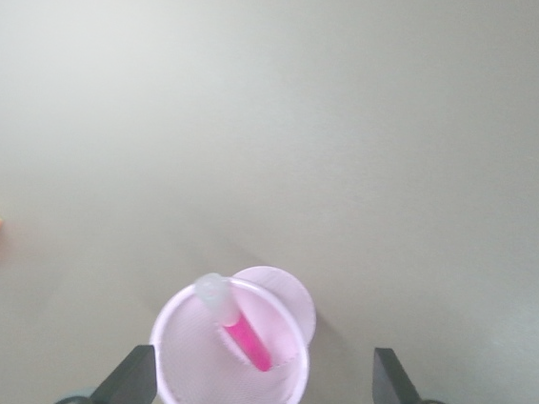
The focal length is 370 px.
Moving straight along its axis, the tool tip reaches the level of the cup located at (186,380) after 6 centimeters.
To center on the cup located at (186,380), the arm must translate left.
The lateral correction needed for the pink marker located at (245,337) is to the left.
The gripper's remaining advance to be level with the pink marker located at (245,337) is 7 centimeters.
